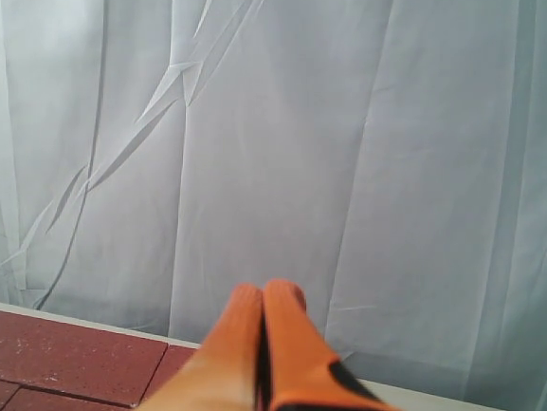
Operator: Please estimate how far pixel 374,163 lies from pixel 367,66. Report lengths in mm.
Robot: ~129 mm
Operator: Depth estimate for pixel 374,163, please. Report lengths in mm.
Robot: ~642 mm
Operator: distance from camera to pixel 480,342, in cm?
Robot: ~70.7 cm
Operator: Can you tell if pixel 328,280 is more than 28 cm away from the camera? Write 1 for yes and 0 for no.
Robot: 1
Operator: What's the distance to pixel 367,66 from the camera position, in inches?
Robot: ~23.8 in
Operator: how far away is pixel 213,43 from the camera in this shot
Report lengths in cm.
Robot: ~61.6 cm
